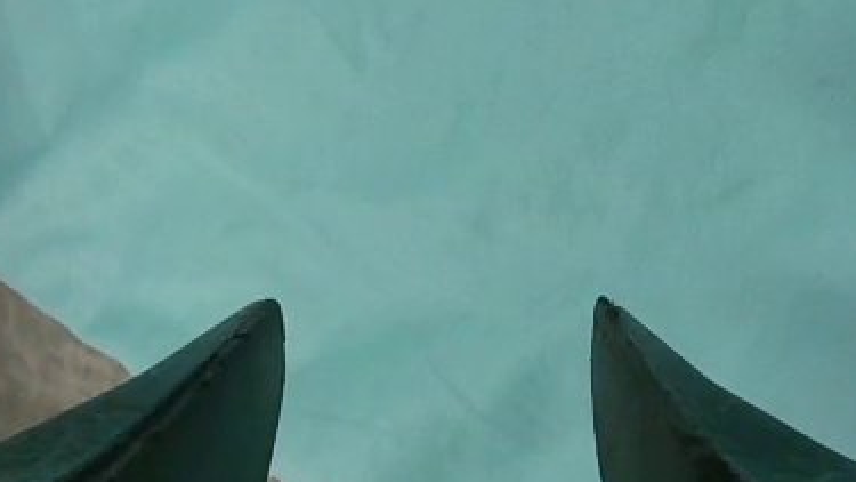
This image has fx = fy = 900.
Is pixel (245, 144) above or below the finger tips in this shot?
In the shot, pixel (245, 144) is above the finger tips.
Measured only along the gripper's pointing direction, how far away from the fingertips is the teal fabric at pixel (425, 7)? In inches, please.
For the fingertips to be even with the teal fabric at pixel (425, 7), the arm must advance 5.4 inches.
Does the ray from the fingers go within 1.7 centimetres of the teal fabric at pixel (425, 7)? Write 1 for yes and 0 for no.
0
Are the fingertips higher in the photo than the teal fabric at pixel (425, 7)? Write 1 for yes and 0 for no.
0.
